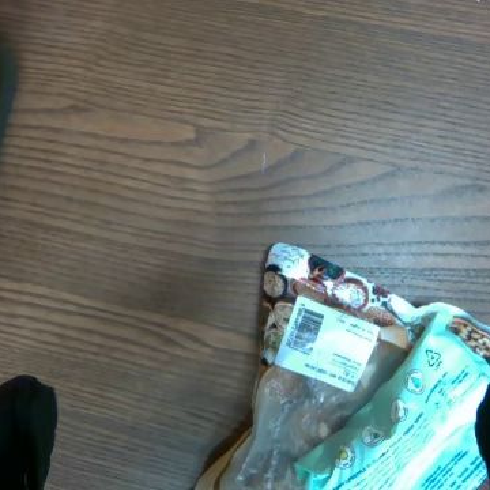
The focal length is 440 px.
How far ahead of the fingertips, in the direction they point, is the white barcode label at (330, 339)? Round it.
Roughly 12cm.
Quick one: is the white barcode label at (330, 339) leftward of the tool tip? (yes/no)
no
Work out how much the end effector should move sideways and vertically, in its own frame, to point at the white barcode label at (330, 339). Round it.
Right: 4cm, then down: 8cm.
